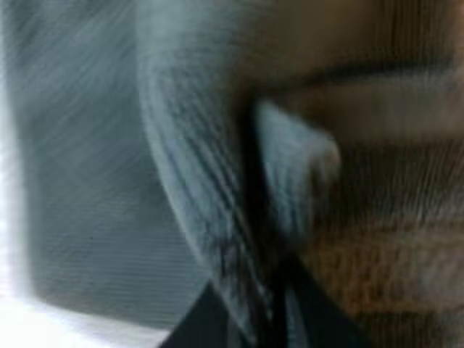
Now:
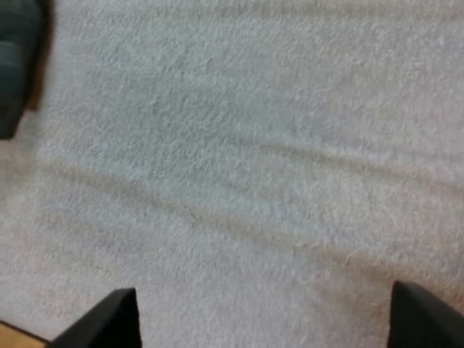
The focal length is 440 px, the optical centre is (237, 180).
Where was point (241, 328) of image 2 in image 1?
out of view
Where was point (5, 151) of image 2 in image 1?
out of view
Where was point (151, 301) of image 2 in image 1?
out of view
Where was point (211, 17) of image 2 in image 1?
out of view
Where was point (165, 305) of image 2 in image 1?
out of view
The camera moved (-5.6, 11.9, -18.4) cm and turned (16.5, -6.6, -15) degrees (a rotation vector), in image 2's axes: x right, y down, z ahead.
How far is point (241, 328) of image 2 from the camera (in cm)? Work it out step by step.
Same point in image 1: out of view, so can't triangulate
Depth by eye ≈ 31.1 cm
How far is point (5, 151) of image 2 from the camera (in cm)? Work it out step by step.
Same point in image 1: out of view, so can't triangulate
Depth by eye ≈ 39.3 cm
